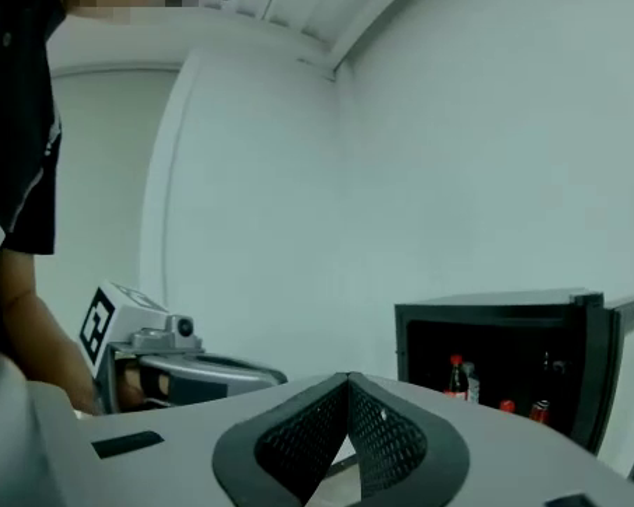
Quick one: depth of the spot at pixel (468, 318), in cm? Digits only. 29.2
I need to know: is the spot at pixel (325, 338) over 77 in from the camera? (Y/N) N
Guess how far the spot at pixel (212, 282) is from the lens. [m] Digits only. 0.846
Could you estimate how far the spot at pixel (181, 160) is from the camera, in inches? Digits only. 34.1
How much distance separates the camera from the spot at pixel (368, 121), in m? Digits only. 1.095
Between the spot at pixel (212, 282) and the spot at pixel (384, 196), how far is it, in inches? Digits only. 34.1
